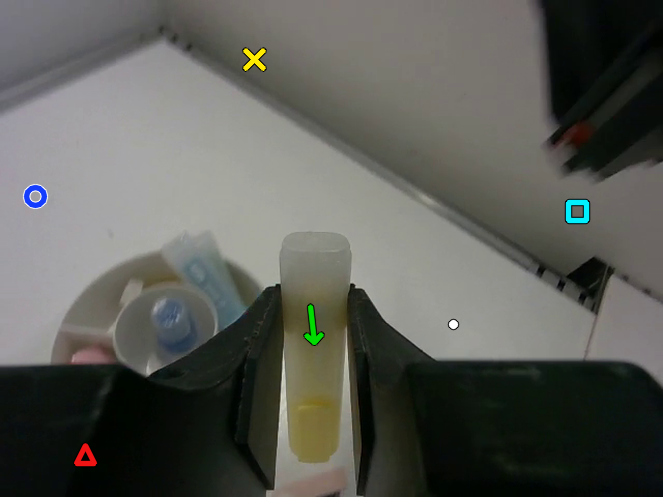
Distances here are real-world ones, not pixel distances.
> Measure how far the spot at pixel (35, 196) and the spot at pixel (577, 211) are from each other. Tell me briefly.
Around 23.8 inches.
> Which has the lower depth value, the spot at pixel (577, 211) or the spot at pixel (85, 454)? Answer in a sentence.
That would be the spot at pixel (85, 454).
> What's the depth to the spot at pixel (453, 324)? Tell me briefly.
17.0 inches from the camera.
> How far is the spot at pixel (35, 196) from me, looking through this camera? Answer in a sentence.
The spot at pixel (35, 196) sits about 16.4 inches away.
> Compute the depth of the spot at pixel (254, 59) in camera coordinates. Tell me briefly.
Depth: 23.9 inches.
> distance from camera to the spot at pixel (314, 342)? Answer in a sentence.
I'd say 6.1 inches.
